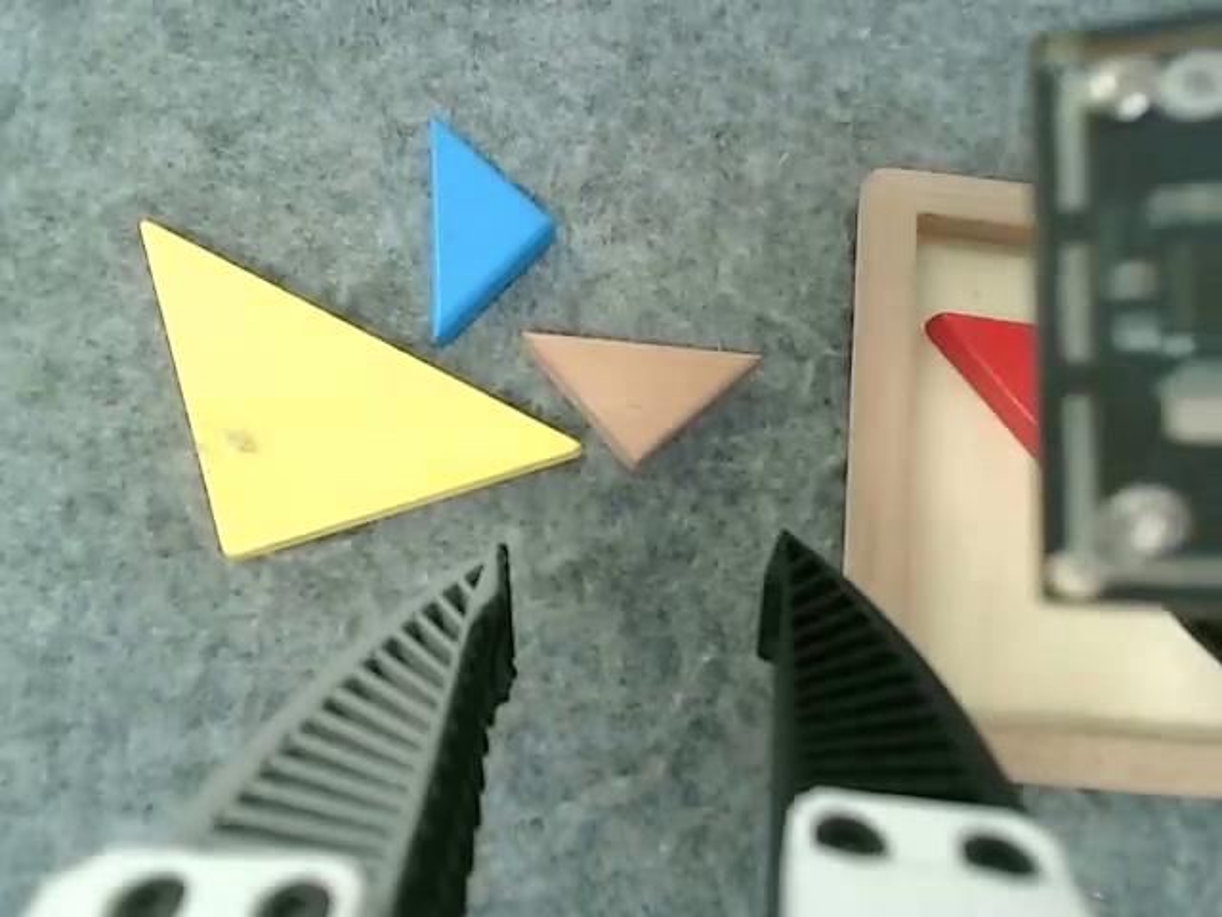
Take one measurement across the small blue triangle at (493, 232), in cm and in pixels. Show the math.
Actual size ≈ 2.4 cm
Endpoints: (430, 232), (554, 232)
Size in the image = 554 - 430 = 124 px
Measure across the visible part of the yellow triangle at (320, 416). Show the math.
Actual size ≈ 4.5 cm
Endpoints: (249, 557), (364, 332)
Size in the image = sqrt((364 - 249)^2 + (557 - 332)^2) = 253 px
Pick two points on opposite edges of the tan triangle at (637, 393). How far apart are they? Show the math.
Actual size ≈ 2.4 cm
Endpoints: (630, 467), (642, 343)
Size in the image = sqrt((642 - 630)^2 + (467 - 343)^2) = 125 px
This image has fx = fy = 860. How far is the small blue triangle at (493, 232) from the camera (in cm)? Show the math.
Depth = focal length * actual size / size in the image = 860 * 2.4 / 124 = 16.6 cm
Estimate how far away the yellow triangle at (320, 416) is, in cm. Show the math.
Depth = focal length * actual size / size in the image = 860 * 4.5 / 253 = 15.3 cm
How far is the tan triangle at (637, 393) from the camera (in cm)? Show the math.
Depth = focal length * actual size / size in the image = 860 * 2.4 / 125 = 16.5 cm
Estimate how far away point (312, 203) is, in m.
0.167
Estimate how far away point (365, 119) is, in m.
0.170
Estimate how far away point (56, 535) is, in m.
0.156
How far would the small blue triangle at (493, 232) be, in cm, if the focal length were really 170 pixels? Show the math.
Depth = focal length * actual size / size in the image = 170 * 2.4 / 124 = 3.3 cm
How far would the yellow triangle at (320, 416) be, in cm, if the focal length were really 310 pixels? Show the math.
Depth = focal length * actual size / size in the image = 310 * 4.5 / 253 = 5.5 cm
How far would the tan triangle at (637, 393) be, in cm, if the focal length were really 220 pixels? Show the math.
Depth = focal length * actual size / size in the image = 220 * 2.4 / 125 = 4.2 cm
